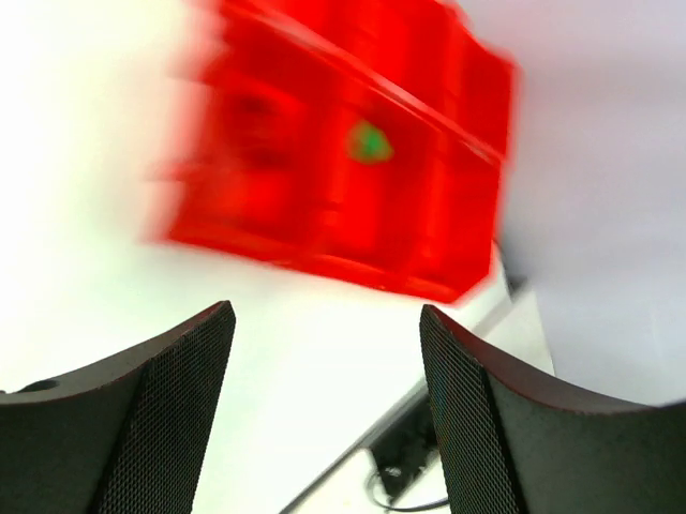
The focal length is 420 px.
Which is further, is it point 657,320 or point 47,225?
point 657,320

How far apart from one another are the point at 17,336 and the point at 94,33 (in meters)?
0.225

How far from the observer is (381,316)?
0.483 meters

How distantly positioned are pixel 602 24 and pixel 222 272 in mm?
483

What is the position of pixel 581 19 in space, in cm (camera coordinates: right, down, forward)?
(27.0, -27.0, 46.6)

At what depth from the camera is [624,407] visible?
6.6 cm

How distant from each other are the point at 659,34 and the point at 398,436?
51.2 centimetres

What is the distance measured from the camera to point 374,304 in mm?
477

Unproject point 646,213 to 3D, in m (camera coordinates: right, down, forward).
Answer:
(0.373, -0.056, 0.507)

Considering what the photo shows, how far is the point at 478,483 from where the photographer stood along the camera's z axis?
8.8cm

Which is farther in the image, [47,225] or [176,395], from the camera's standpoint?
[47,225]

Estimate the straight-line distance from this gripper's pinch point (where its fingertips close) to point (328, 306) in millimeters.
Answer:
291

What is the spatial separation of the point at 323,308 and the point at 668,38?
44.6cm

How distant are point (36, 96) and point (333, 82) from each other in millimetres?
222

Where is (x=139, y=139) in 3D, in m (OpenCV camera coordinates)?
(-0.158, -0.094, 0.327)

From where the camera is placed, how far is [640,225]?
518mm

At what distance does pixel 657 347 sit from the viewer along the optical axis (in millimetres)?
574

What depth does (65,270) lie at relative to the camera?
0.981ft

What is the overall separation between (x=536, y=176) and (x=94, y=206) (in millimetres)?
541

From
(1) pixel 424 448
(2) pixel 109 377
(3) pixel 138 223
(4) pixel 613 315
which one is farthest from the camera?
(4) pixel 613 315

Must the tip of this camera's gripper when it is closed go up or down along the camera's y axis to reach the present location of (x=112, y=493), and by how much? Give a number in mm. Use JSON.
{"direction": "down", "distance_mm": 24}

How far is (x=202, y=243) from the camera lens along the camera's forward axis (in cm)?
33.0

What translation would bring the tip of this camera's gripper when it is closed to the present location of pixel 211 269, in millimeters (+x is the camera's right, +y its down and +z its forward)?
(-107, -9, 214)

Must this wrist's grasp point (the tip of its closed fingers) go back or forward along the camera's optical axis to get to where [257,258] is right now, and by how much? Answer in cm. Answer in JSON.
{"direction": "forward", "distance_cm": 21.2}

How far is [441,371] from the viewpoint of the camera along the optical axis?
0.120 m

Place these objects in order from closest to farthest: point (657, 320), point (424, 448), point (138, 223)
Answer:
point (138, 223), point (424, 448), point (657, 320)

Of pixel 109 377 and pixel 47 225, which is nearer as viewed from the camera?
pixel 109 377
